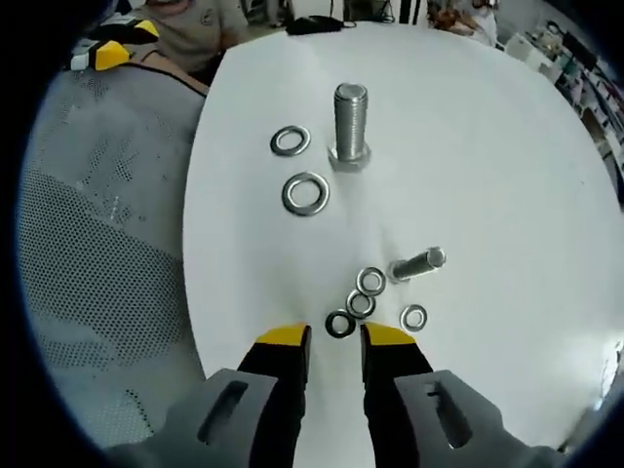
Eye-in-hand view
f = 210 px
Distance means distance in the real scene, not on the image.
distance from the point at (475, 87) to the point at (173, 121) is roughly forty-three centimetres
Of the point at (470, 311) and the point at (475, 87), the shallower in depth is the point at (470, 311).
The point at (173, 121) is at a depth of eighteen centimetres.
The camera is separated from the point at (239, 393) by five centimetres.
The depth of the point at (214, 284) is fourteen centimetres.
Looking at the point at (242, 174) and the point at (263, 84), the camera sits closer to the point at (242, 174).
